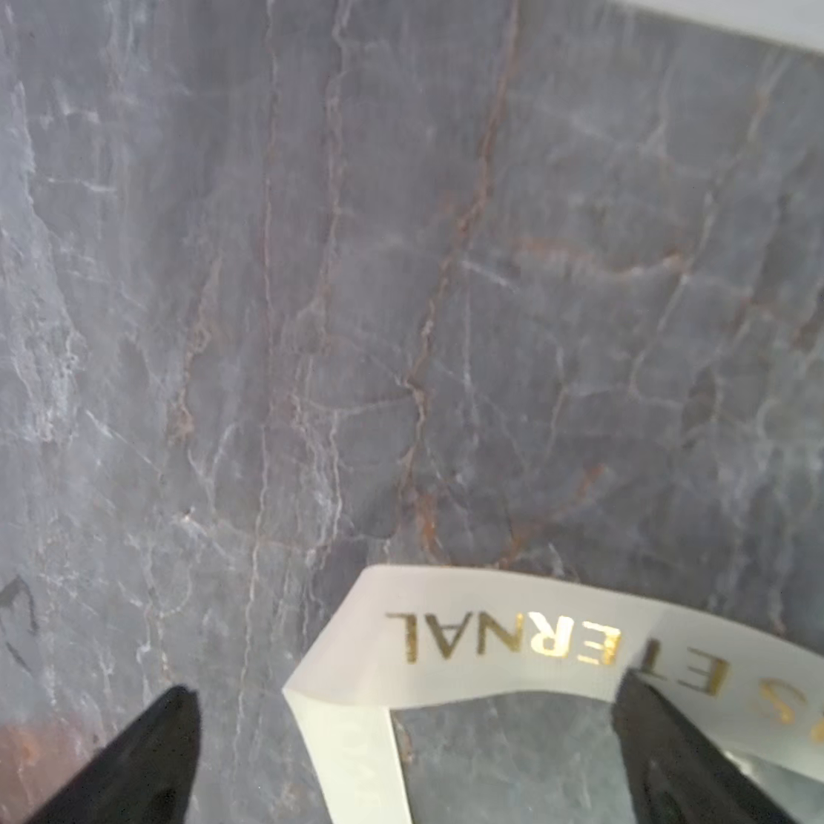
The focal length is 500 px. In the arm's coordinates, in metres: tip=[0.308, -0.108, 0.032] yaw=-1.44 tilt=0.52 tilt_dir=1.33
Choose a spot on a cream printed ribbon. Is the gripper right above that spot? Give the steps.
Cream printed ribbon: pixel (429, 635)
Going straight down, the gripper lands at: (447, 644)
Offset right in the picture ~ -0.004 m
Offset up in the picture ~ 0.001 m
Picture right, in the arm's axes = (cos(yaw), sin(yaw)) = (cos(-1.44), sin(-1.44)) = (0.130, -0.991)
Picture up, in the arm's axes = (-sin(yaw), cos(yaw)) = (0.991, 0.130)
Move = offset right * picture right + offset up * picture up = -0.004 * (0.130, -0.991) + 0.001 * (0.991, 0.130) = (0.000, 0.004) m
Goal = tip + move = (0.308, -0.108) + (0.000, 0.004) = (0.308, -0.104) m
Distance to move = sqrt(0.000**2 + 0.004**2) = 0.004 m
Lined up (within 0.02 m)? 0.004 < 0.02, so yes
